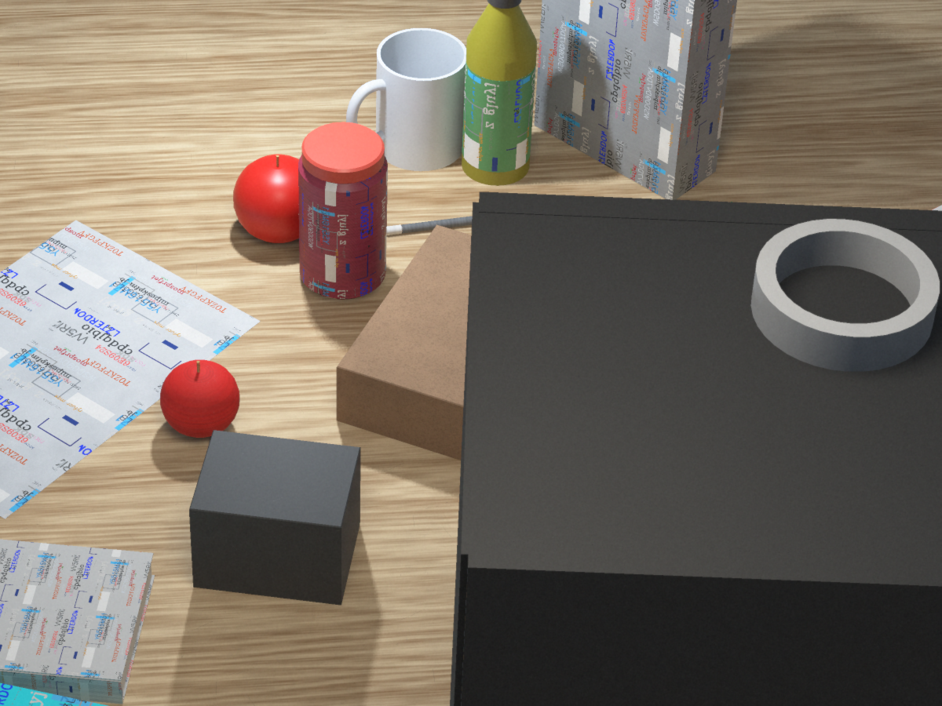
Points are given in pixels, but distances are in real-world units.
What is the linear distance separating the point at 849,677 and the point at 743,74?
4.053 ft

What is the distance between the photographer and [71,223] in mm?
2208

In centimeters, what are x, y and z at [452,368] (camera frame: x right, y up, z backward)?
(-1.4, -1.2, -199.8)

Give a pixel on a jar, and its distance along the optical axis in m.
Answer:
(342, 210), 2.074 m

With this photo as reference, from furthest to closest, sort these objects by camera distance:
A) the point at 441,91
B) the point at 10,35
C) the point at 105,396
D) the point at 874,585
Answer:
the point at 10,35 → the point at 441,91 → the point at 105,396 → the point at 874,585

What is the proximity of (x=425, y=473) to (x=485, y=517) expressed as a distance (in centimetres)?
76.3

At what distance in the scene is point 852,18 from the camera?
8.159ft

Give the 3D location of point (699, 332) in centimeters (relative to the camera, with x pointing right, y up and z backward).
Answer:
(12.0, 1.0, -133.8)

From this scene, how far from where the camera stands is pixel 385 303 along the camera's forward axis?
205.2 centimetres

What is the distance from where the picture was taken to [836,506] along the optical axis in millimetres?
1246

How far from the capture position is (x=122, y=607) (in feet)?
6.047

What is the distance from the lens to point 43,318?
2113 mm

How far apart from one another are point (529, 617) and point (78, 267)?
1.023 metres

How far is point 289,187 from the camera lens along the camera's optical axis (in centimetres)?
215.1

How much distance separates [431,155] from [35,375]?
0.426 meters

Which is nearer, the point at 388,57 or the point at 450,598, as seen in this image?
the point at 450,598

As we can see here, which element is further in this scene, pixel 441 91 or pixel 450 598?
pixel 441 91

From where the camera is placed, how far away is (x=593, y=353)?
132.3cm
